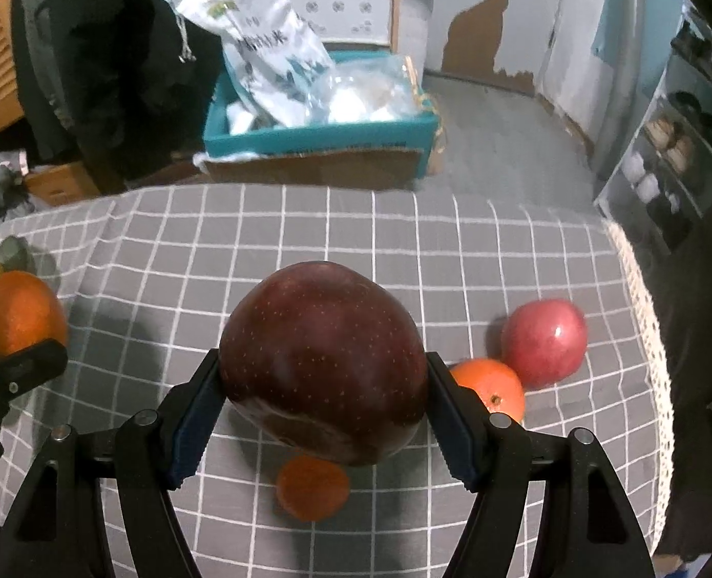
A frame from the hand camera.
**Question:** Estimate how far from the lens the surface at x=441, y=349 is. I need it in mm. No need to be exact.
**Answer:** Around 244 millimeters

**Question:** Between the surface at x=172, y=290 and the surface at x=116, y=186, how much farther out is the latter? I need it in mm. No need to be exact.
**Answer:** Around 453 millimeters

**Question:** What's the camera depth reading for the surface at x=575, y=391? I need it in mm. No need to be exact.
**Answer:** Around 220 millimeters

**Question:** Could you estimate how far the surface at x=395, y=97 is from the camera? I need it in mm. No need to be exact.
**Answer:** Around 416 millimeters

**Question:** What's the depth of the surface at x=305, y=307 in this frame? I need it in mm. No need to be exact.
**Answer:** Around 83 millimeters

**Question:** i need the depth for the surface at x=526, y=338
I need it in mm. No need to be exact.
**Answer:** Around 186 millimeters

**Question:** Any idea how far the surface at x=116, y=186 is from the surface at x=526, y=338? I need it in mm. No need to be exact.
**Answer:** Around 1005 millimeters

